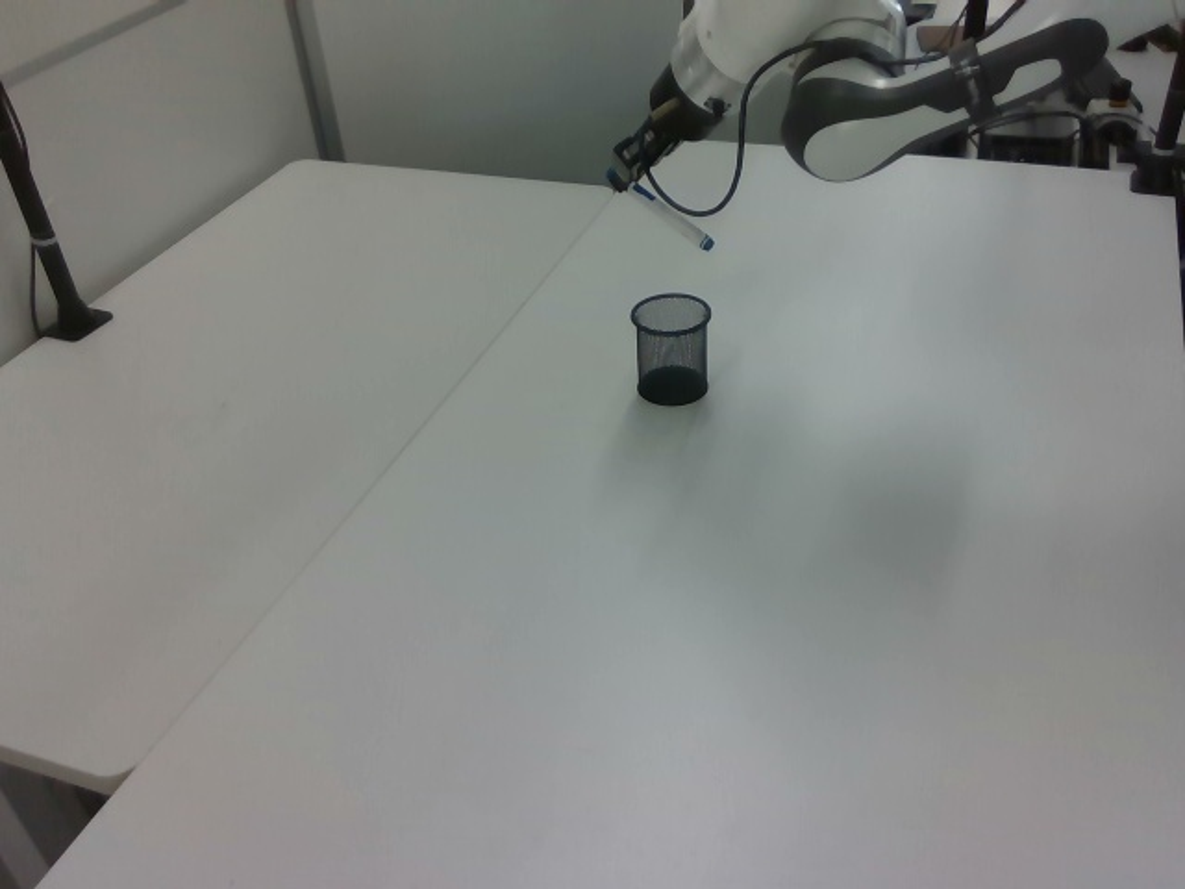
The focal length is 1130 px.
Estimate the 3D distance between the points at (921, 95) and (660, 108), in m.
0.270
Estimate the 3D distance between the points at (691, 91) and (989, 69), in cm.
27.1
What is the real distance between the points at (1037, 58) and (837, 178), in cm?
18.2
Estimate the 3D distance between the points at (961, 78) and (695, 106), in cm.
26.2
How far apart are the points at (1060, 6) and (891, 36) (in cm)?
15.1
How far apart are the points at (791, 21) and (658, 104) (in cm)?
17.7
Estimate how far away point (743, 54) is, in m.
0.986
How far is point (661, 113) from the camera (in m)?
1.084
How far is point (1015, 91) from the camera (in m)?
0.895
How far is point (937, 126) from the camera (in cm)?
92.8
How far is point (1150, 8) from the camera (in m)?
0.854
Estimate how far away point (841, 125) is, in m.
0.931
